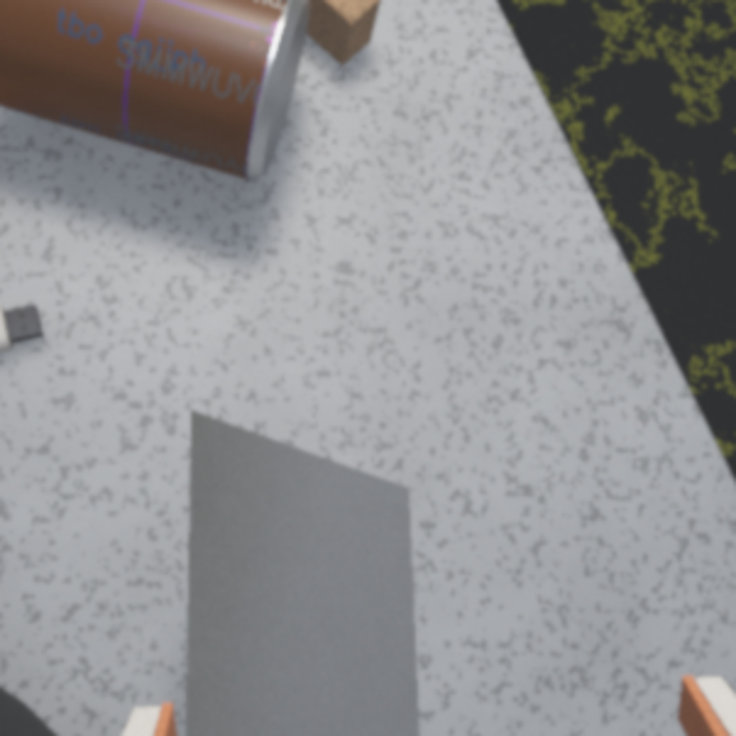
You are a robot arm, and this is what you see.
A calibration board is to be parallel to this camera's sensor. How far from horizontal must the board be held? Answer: 18 degrees
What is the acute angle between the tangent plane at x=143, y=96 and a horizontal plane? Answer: 60 degrees
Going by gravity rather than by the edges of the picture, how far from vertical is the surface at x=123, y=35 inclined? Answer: 59 degrees
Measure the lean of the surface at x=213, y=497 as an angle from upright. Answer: 29 degrees
